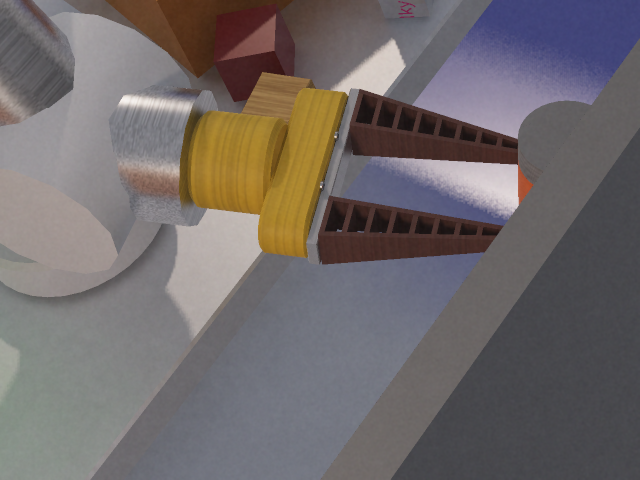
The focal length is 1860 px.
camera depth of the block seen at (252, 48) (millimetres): 1145
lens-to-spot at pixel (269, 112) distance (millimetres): 1117
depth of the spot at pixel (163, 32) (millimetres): 1189
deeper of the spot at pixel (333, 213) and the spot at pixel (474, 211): spot at pixel (474, 211)
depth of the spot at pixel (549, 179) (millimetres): 613
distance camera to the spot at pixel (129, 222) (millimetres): 972
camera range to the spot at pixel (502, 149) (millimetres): 959
